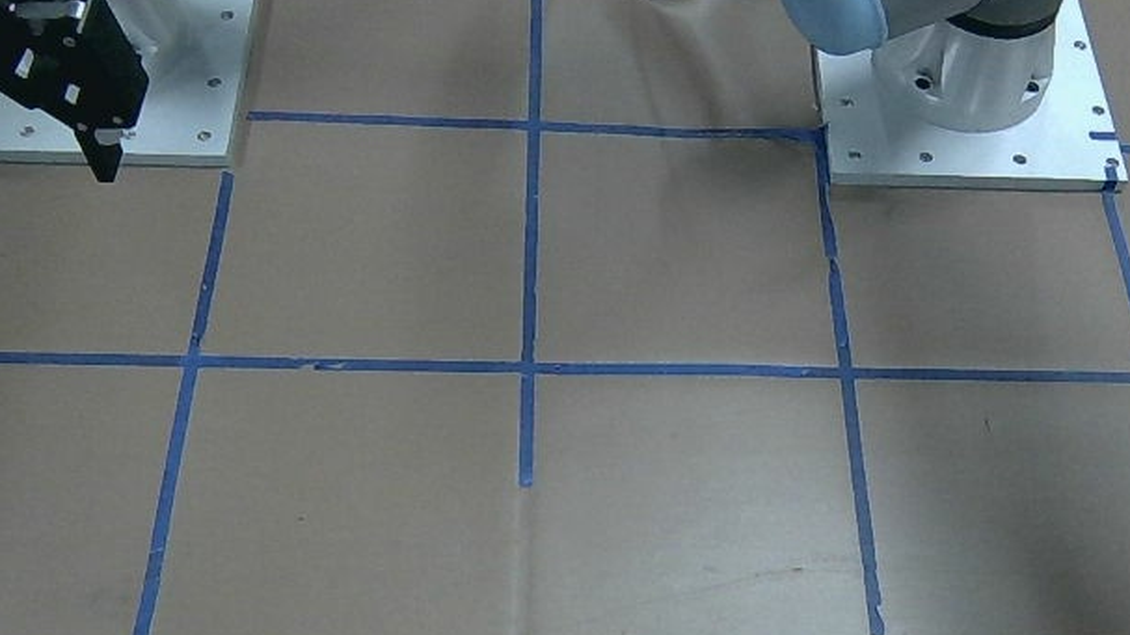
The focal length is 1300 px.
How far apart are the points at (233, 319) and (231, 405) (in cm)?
7.8
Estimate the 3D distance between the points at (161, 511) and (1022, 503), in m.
0.609
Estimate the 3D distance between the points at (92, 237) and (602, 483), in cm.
45.4
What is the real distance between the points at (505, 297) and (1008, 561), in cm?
42.1
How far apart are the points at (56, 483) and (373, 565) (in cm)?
23.3
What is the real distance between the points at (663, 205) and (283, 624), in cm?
45.0
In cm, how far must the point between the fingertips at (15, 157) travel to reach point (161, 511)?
32.4
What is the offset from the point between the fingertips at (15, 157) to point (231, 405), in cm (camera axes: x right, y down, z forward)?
1.0, 10.3, 31.2
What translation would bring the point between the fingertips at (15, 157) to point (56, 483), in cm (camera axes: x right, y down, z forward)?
-10.1, 16.0, 27.6
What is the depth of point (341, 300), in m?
0.992
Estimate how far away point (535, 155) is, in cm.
107.9
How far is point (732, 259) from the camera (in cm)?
103.0
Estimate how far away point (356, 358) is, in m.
0.969
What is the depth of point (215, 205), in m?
1.035
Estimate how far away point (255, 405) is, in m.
0.946
